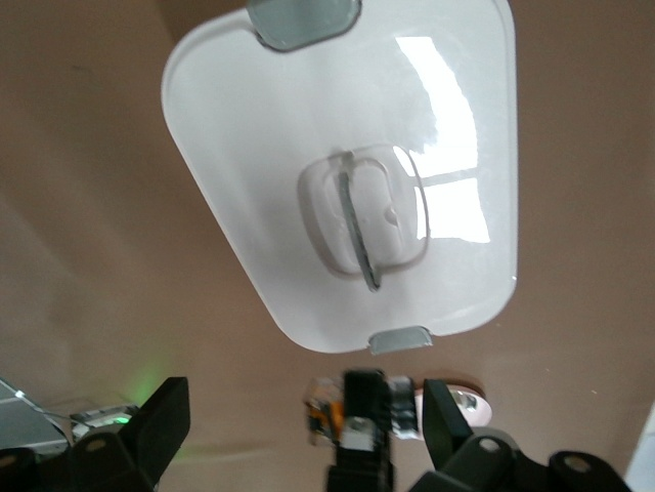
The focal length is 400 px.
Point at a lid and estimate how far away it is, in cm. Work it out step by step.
Pixel: (351, 156)
Opposite edges: (195, 180), (516, 172)
Size in pixels = √((516 − 195)² + (180 − 172)²) = 321 px
Real size ≈ 24.2 cm
Distance from the camera = focal length × real size / size in pixels = 400 × 24.2 / 321 = 30.2 cm
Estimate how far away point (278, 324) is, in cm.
40.9
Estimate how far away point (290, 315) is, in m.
0.398
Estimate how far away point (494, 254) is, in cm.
34.2
